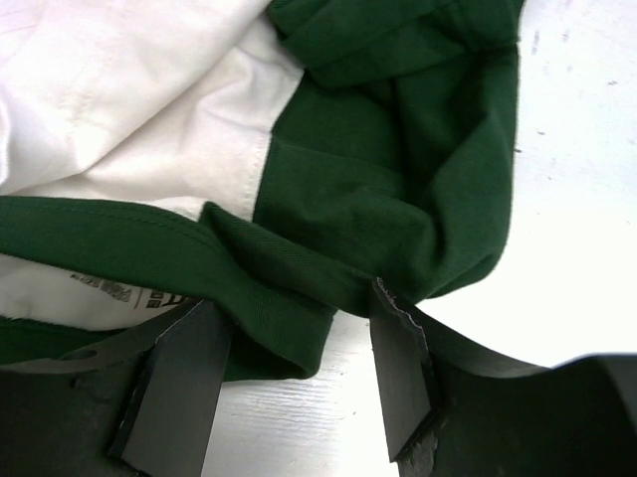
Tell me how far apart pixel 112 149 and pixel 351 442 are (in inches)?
6.70

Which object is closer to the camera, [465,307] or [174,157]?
[174,157]

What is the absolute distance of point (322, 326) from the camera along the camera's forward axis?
0.520ft

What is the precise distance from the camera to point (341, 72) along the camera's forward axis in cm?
17.1

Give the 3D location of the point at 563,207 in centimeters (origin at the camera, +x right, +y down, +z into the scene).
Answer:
(14.8, -2.3, 23.4)

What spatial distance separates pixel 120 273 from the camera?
0.110 metres

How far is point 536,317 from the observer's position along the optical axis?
0.738 ft

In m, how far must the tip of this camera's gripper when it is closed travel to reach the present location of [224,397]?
0.068

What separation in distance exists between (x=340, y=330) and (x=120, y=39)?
15.2 cm

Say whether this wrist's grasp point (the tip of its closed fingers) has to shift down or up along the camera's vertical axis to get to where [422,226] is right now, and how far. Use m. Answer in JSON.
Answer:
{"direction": "up", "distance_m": 0.023}

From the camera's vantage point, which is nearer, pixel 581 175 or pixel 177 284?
pixel 177 284

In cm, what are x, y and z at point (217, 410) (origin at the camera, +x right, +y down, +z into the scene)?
(-4.5, 7.4, 17.3)

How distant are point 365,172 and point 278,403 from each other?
0.372 ft

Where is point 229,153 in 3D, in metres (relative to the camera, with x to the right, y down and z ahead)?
(-0.034, -0.035, 0.148)

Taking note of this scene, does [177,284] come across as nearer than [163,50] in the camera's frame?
Yes

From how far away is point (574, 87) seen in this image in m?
0.240

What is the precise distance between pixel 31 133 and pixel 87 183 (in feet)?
0.089

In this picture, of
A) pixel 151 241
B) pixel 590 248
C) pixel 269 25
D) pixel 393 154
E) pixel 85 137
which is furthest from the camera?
pixel 590 248

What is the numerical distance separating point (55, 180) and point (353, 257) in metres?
0.113

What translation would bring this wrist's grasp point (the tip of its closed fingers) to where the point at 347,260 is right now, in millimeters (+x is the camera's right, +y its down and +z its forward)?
(17, -10, 1)

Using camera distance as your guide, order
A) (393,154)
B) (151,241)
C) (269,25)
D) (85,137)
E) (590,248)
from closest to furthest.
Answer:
(151,241) → (85,137) → (269,25) → (393,154) → (590,248)

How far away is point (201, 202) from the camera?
0.426 ft

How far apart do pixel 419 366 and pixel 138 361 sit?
0.056 m

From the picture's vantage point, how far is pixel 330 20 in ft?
0.514

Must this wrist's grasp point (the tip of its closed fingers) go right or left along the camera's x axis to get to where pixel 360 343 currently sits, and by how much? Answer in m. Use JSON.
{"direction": "right", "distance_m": 0.027}

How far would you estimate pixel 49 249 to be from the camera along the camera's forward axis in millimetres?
105

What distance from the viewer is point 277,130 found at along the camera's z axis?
0.584ft
